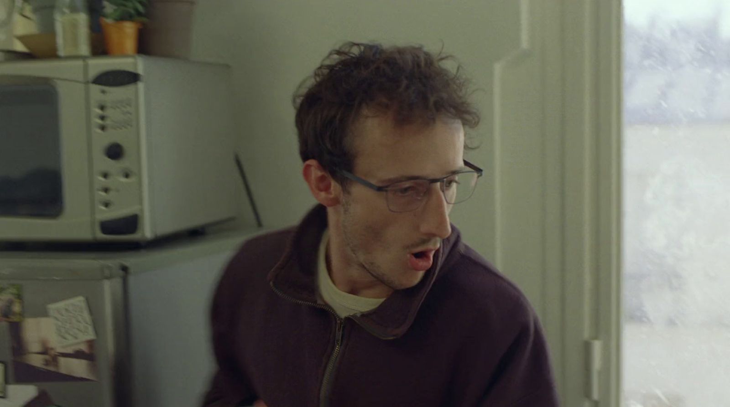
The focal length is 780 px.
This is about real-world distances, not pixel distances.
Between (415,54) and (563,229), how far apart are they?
2.03 ft

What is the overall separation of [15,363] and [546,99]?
110cm

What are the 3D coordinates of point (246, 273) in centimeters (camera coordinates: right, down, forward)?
(-20, 12, 132)

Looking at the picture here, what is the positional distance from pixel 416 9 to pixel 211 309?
77 centimetres

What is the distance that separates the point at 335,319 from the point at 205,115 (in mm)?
639

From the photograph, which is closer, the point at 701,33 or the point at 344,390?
the point at 344,390

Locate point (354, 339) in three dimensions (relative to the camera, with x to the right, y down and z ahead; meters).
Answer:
(-0.01, 0.20, 1.13)

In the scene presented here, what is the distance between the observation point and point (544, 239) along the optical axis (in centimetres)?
161

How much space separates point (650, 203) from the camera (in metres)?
1.59

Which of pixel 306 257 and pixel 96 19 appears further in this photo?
pixel 96 19

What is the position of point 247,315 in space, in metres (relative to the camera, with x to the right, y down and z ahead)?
(-0.19, 0.19, 1.29)

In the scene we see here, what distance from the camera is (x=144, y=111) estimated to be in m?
1.38

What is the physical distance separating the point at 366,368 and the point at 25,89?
83cm

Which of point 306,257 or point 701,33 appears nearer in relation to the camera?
point 306,257

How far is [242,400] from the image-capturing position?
4.33 feet

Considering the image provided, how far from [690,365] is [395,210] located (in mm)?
901

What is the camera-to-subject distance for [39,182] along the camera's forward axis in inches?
56.2

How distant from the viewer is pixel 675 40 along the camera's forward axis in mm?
1555

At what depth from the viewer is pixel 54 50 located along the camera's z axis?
156cm

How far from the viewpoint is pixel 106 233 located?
1388mm

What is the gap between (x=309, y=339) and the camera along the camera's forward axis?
1.18 m
